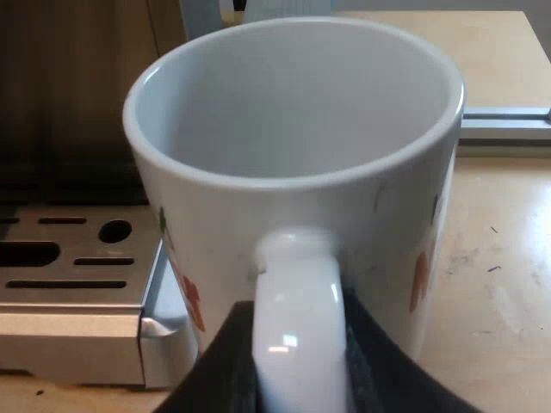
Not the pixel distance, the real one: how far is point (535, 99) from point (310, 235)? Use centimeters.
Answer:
About 46.0 centimeters.
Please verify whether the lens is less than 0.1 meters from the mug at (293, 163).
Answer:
No.
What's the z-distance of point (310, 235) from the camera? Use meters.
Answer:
About 0.106 meters.
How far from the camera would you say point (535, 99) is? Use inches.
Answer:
About 19.3 inches.
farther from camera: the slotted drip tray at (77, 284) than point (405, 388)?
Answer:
Yes.
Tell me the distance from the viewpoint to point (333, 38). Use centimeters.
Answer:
About 15.4 centimeters.
